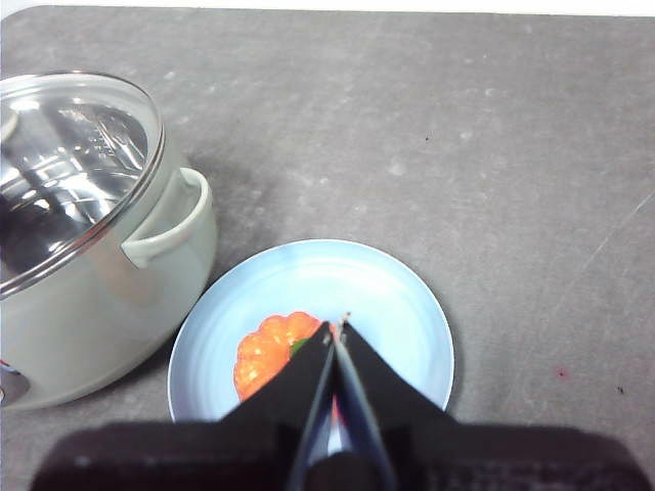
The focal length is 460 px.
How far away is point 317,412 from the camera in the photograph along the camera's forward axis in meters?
0.092

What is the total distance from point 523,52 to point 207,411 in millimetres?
548

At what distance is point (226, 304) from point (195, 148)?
236 mm

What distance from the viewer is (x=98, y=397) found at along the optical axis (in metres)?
0.351

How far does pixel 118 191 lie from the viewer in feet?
1.404

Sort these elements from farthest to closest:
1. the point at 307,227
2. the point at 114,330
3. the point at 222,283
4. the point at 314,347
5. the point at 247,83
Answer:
the point at 247,83, the point at 307,227, the point at 222,283, the point at 114,330, the point at 314,347

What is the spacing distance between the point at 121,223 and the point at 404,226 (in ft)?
0.792

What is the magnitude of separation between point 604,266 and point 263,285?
27.8cm

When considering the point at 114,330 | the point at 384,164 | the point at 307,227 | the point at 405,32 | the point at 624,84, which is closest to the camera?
the point at 114,330

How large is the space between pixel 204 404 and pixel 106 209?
220 millimetres

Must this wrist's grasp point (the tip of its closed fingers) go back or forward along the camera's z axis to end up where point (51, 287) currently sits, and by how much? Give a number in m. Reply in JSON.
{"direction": "forward", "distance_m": 0.126}

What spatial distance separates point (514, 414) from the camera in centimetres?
31.0

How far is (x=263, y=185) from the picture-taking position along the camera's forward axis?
0.483 m

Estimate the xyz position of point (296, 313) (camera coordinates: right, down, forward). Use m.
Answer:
(-0.027, 0.047, 0.314)

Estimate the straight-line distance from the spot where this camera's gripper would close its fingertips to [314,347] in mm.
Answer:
25

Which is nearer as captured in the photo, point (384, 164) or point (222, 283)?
point (222, 283)

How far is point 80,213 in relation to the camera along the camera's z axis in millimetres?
441

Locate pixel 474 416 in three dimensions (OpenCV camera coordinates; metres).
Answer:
(0.093, 0.116, 0.312)

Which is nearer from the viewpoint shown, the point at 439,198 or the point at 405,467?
the point at 405,467

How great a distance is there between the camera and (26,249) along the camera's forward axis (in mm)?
423

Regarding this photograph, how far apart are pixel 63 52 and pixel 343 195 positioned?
1.893ft

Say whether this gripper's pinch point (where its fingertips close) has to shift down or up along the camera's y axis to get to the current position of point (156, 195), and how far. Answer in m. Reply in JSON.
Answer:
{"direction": "up", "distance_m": 0.057}

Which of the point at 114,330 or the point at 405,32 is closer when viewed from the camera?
the point at 114,330

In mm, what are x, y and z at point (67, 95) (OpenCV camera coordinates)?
(-224, -124, 386)

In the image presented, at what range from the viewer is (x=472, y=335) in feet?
1.146

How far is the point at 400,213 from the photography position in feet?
1.429

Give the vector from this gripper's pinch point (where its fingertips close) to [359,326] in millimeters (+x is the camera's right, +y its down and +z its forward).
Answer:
(19, 39, 228)
